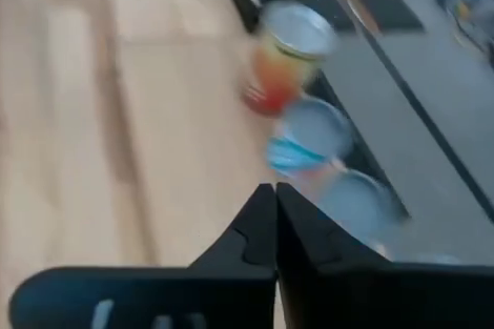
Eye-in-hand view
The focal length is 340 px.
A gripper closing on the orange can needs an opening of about 6.6 centimetres.
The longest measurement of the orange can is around 11.2 centimetres.
